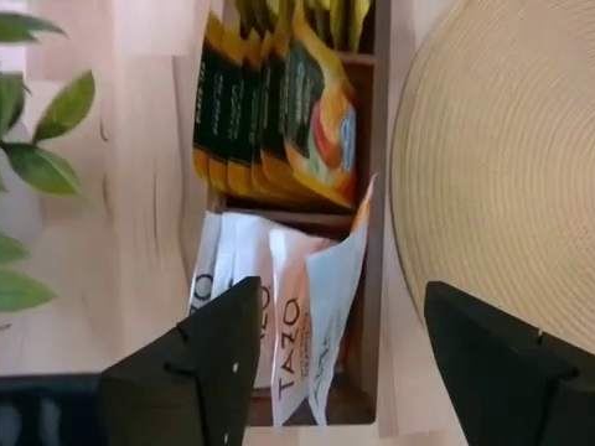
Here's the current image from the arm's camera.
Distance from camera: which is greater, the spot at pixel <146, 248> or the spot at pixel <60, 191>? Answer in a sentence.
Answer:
Comparing how far the spot at pixel <146, 248> and the spot at pixel <60, 191> are from the camera, the farther is the spot at pixel <146, 248>.
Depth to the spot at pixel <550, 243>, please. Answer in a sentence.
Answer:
Looking through the camera, the spot at pixel <550, 243> is about 0.241 m away.
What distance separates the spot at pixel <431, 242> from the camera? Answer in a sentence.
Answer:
The depth at the spot at pixel <431, 242> is 0.232 m.
